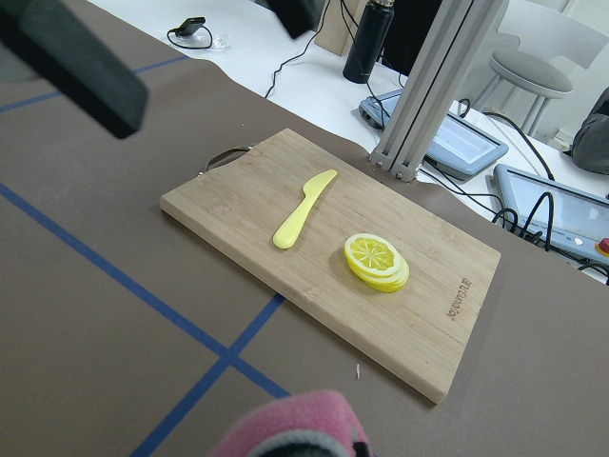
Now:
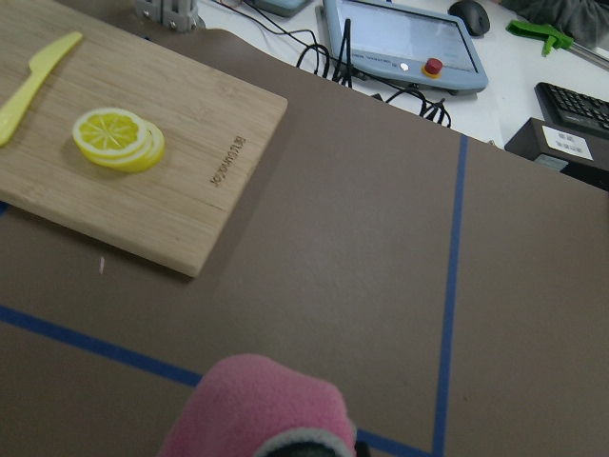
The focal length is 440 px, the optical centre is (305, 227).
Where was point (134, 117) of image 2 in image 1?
[389, 246]
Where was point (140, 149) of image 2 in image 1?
[395, 273]
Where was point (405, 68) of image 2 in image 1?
[579, 242]
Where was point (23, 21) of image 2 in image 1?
[294, 155]
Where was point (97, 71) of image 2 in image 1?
[349, 203]
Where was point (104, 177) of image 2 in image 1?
[361, 291]
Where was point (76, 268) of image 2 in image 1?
[337, 368]
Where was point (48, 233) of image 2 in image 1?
[313, 330]
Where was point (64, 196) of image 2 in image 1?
[332, 301]
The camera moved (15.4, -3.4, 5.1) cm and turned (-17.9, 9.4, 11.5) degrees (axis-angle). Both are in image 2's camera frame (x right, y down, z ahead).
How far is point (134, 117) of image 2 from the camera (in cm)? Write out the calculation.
Same point in image 1: (389, 246)
Lens distortion: small
Corrected for the turn = (389, 246) rotated by (17.9, -9.4, -11.5) degrees = (306, 97)
Parallax in x = 306 − 134 = 172 px
Pixels from centre = 306 − 305 = 1 px
Depth = (focal length × move right − pixels from centre × move ahead) / parallax = (440 × 15.4 − 1 × 5.1) / 172 = (6776 − 5.1) / 172 = 6770.9 / 172 = 39.4 cm
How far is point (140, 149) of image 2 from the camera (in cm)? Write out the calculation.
Same point in image 1: (395, 273)
Lens distortion: small
Corrected for the turn = (395, 273) rotated by (17.9, -9.4, -11.5) degrees = (316, 123)
Parallax in x = 316 − 140 = 176 px
Pixels from centre = 316 − 305 = 11 px
Depth = (focal length × move right − pixels from centre × move ahead) / parallax = (440 × 15.4 − 11 × 5.1) / 176 = (6776 − 56.1) / 176 = 6719.9 / 176 = 38.2 cm
